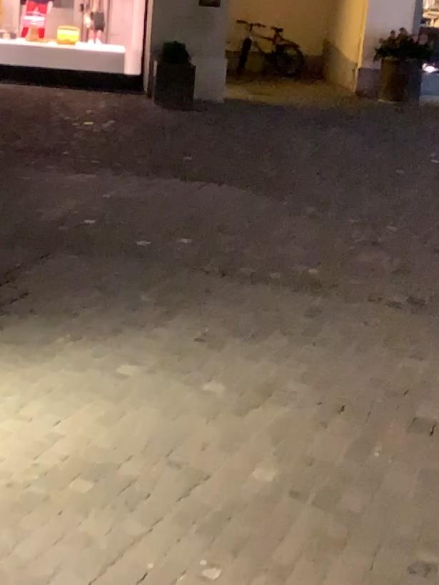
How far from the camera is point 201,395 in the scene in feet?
15.9

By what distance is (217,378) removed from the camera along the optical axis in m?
5.03

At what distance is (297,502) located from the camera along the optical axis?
4005mm

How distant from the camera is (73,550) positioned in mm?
3521
